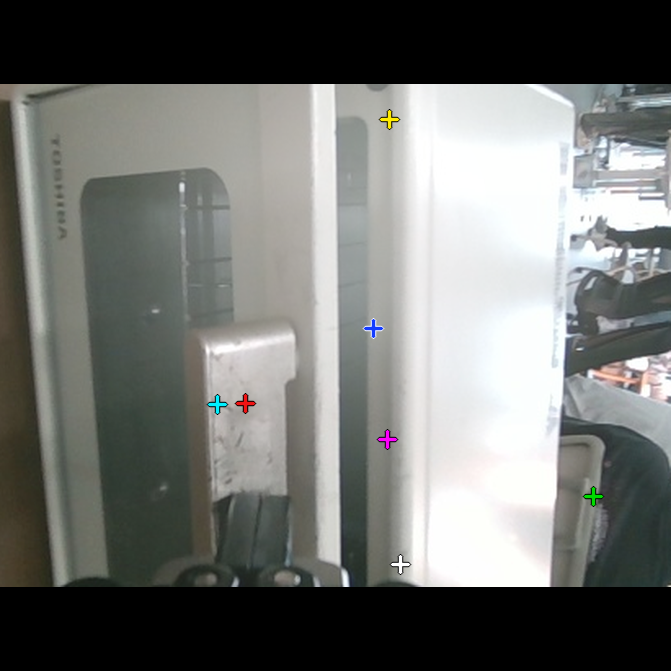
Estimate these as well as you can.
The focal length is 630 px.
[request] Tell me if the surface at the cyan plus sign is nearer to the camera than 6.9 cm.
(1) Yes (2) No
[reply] 2
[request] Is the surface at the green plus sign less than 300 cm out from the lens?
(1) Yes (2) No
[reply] 1
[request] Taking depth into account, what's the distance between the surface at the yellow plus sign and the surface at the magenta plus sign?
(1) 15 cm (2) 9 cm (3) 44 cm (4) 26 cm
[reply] 2
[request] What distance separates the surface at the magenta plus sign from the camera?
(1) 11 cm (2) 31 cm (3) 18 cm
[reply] 3
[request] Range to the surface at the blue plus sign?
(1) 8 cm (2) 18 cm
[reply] 2
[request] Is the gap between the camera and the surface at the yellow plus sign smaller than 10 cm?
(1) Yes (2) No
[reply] 2
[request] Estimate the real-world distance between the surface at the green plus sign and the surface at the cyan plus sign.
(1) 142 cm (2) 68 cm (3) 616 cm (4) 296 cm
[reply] 1
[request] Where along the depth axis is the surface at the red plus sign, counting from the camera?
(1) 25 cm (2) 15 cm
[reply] 2
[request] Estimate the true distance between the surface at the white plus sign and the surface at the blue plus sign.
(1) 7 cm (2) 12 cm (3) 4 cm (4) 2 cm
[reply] 1
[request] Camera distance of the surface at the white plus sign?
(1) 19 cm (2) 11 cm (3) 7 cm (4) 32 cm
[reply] 1
